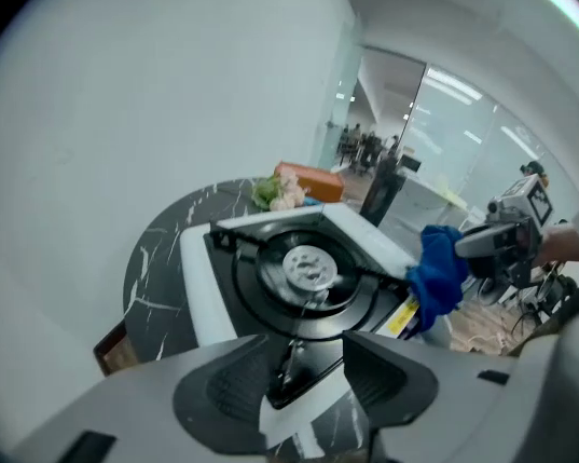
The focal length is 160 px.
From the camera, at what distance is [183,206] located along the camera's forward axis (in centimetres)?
42.2

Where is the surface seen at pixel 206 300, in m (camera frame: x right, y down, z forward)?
(-0.082, 0.065, 0.141)

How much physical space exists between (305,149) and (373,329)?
1945 millimetres

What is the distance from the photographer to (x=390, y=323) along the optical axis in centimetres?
14.6

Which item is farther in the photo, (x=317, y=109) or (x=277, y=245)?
(x=317, y=109)

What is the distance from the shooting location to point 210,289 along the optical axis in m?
0.151

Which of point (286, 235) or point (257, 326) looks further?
point (286, 235)

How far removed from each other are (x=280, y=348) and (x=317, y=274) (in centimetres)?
9.6

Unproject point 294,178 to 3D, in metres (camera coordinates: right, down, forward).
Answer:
(0.014, -0.151, 0.457)

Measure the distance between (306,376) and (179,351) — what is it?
6.63 inches

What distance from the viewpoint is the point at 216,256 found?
18.7 cm

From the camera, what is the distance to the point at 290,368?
0.350 ft

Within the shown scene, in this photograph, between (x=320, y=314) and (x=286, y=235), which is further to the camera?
(x=286, y=235)

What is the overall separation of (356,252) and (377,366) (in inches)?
7.19

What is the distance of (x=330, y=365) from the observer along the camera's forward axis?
107 mm

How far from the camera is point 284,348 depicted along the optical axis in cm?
11.7

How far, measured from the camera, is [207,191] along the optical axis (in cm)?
51.3

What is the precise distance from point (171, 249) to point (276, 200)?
27.1 cm

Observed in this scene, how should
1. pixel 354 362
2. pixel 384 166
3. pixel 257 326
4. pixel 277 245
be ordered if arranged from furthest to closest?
pixel 384 166, pixel 277 245, pixel 257 326, pixel 354 362

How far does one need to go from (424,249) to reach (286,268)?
20.6cm

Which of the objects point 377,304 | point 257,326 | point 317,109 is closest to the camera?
point 257,326

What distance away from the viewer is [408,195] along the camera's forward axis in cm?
204.4

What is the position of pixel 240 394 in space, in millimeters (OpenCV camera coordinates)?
(-28, 86, 61)
